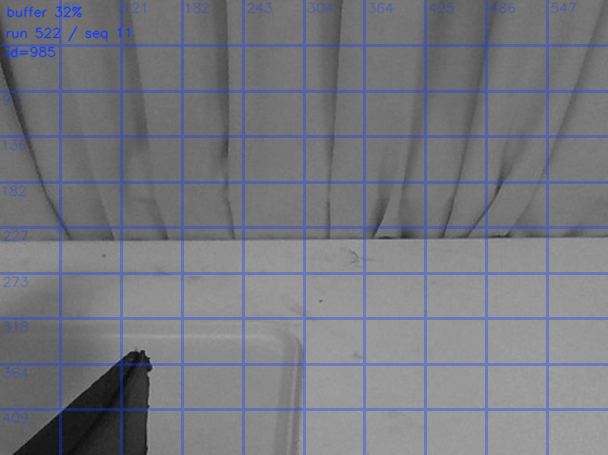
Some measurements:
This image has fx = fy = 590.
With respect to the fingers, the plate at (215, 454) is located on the left.
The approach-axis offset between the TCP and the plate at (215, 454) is 188mm.
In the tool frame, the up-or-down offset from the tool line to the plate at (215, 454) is 264mm down.
